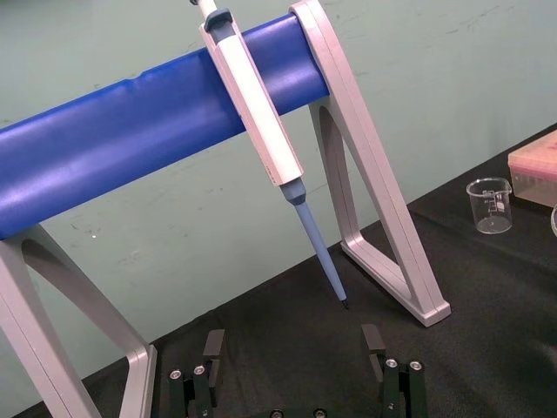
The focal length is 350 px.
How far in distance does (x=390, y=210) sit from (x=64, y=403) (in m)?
0.271

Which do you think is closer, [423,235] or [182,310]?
[423,235]

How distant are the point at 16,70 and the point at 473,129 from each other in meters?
0.903

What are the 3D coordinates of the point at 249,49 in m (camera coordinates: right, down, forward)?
(-0.023, -0.114, 0.246)

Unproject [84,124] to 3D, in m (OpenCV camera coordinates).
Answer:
(-0.139, -0.060, 0.243)

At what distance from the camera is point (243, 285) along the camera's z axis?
2.354 feet

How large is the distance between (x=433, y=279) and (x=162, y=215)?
50.8cm

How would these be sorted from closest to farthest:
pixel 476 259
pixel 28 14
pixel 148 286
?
1. pixel 476 259
2. pixel 28 14
3. pixel 148 286

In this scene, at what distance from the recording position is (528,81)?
0.818 meters

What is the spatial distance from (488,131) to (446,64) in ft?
0.686

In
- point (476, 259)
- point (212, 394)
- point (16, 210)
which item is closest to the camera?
point (212, 394)

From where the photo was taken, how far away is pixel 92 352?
2.203ft

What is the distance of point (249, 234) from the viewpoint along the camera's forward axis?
0.697 metres

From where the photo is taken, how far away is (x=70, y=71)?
1.798 ft

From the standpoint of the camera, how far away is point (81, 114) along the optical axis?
0.790 ft

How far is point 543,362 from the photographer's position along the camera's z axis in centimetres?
20.9

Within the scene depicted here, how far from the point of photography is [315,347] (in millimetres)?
297

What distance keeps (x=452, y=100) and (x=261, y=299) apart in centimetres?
65.4

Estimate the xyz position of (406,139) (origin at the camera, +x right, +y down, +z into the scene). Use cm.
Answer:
(27.1, -15.1, 74.9)

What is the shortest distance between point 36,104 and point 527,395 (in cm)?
69.1

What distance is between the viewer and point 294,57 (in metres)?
0.252

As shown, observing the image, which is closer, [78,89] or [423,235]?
[423,235]

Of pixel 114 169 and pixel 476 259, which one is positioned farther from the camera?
pixel 476 259
